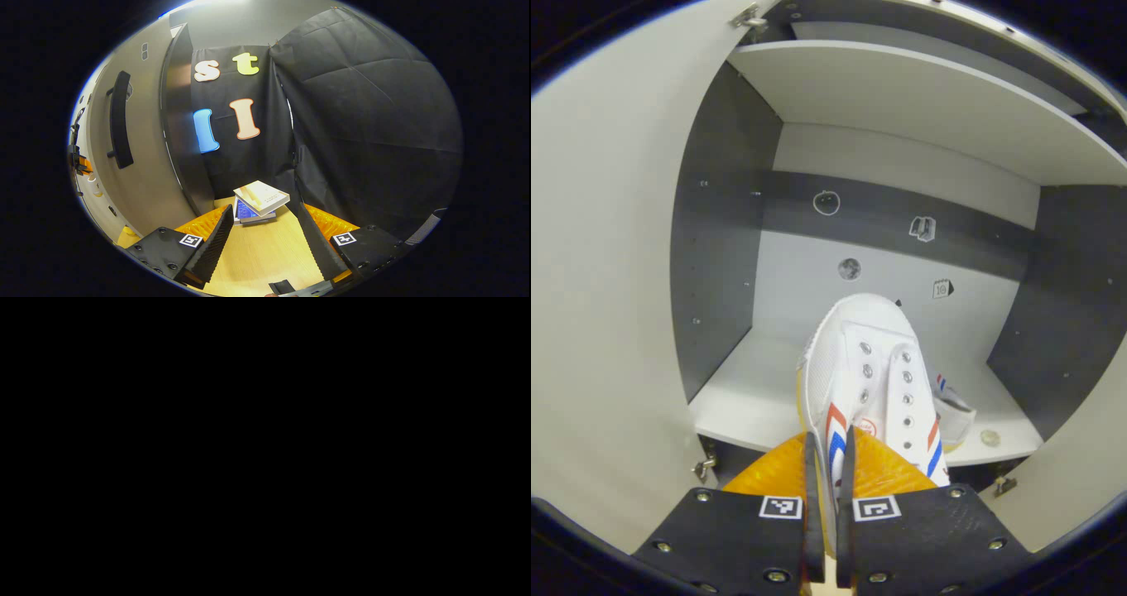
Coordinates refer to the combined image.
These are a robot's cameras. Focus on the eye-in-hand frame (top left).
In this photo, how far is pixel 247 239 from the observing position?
1.316ft

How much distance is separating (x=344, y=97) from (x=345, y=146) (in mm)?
245

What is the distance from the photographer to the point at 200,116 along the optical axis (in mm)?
670

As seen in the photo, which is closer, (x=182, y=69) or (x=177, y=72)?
(x=177, y=72)

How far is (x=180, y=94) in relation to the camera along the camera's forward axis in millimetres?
343

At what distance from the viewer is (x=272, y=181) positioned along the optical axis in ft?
3.140

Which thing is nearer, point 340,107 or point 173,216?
point 173,216

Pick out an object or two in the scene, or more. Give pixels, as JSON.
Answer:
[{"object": "wooden table", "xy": [264, 256]}]

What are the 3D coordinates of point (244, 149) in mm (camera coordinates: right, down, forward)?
(-138, -12, 844)

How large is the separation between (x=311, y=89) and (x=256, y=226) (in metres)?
0.793

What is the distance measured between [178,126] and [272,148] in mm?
672

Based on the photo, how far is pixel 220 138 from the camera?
2.501 ft

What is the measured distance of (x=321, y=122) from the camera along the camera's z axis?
63.3 cm

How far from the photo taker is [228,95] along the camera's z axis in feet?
2.504

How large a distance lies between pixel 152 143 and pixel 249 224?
19.99 inches

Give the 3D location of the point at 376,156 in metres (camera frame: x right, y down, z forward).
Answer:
(0.433, 0.020, 0.382)

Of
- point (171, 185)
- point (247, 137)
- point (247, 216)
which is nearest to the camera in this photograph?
point (171, 185)

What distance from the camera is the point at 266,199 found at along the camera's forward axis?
0.517 metres
